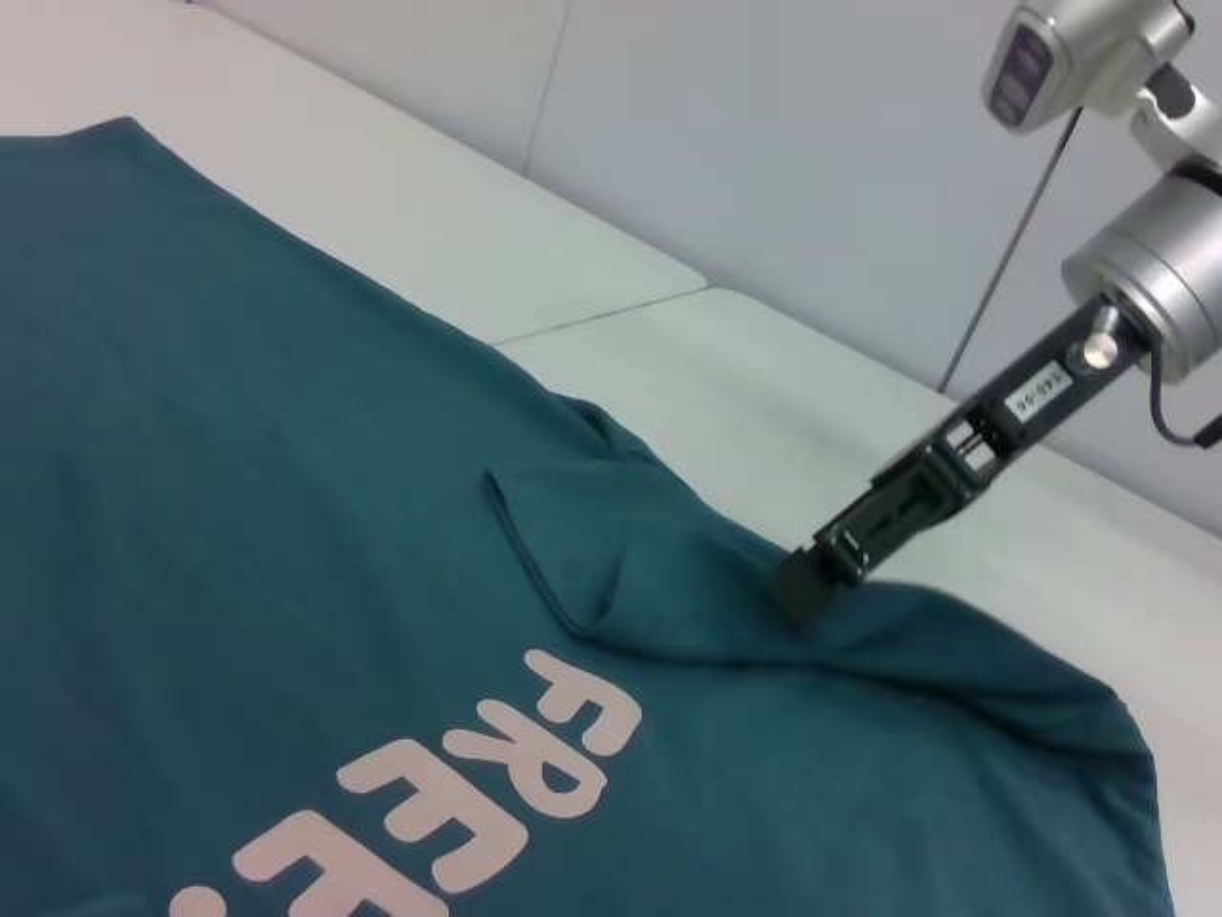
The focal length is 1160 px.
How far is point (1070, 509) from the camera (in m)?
0.70
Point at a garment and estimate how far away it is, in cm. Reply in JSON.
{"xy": [371, 621], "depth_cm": 39.6}
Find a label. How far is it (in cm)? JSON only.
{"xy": [1028, 400], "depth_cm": 41.0}
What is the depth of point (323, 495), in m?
0.45
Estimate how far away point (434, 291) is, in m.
0.67
